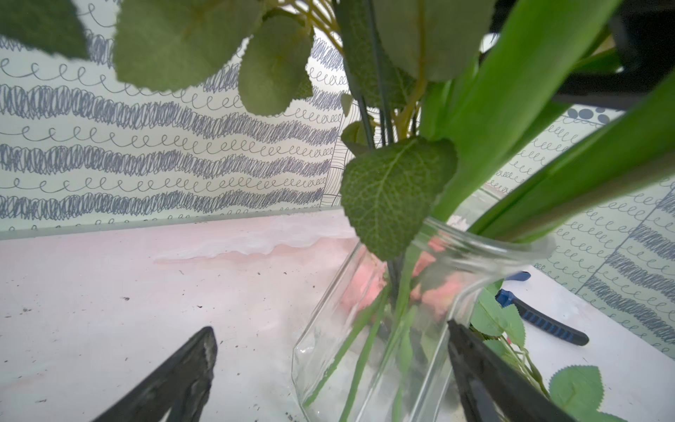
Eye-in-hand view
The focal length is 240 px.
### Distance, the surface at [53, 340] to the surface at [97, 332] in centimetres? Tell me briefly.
Roughly 2.5 cm.

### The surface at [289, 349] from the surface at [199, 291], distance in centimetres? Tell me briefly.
Roughly 10.9 cm.

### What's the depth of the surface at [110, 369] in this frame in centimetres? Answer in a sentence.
That's 17.2 cm.

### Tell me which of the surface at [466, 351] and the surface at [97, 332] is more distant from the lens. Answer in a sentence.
The surface at [97, 332], it's more distant.

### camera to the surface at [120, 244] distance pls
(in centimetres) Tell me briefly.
26.5 cm from the camera.

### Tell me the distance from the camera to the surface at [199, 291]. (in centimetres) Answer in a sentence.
The camera is 24.3 cm from the surface at [199, 291].

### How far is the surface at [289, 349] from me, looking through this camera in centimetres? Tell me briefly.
Maybe 21.7 cm.

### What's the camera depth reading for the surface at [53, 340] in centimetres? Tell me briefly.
About 17.7 cm.

